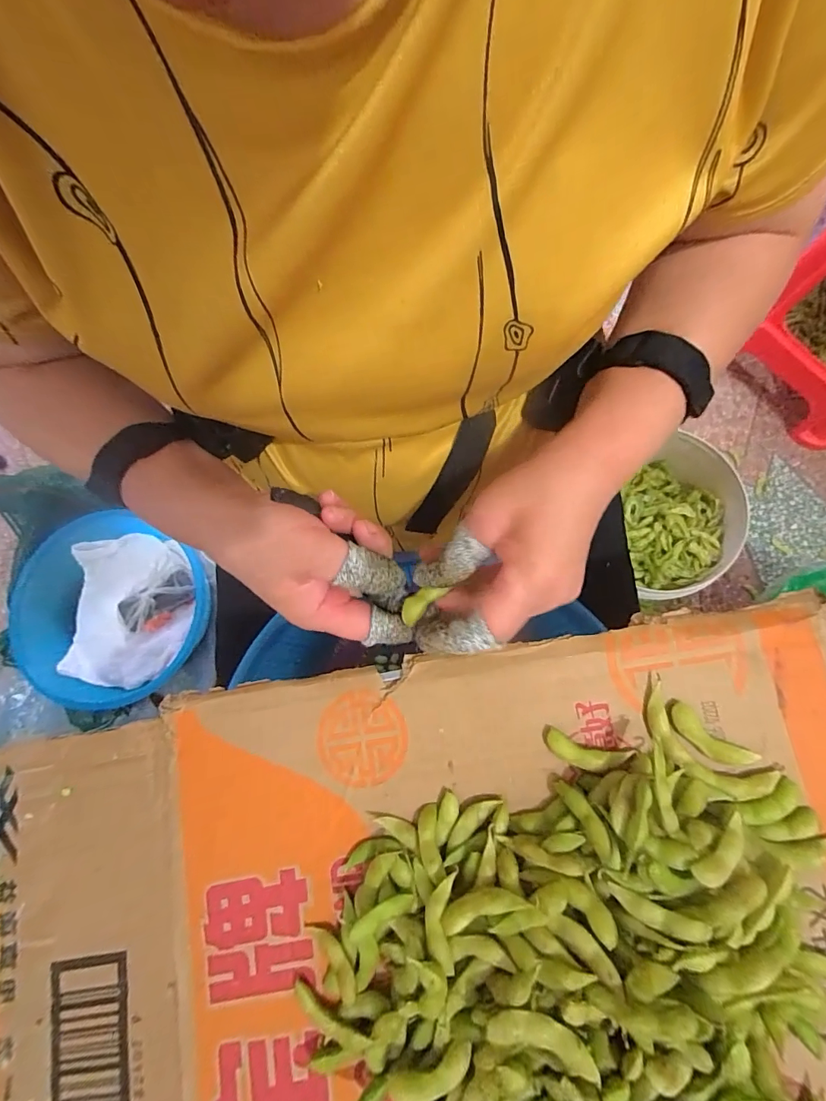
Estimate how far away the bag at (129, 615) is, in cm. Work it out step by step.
Edge pixels: (127, 534), (127, 690)
True size ≈ 35.3 cm
Size in pixels = 690 − 534 = 156 px
Focal length ≈ 440 px
Distance = focal length × true size ÷ size in pixels = 440 × 35.3 ÷ 156 = 99.6 cm
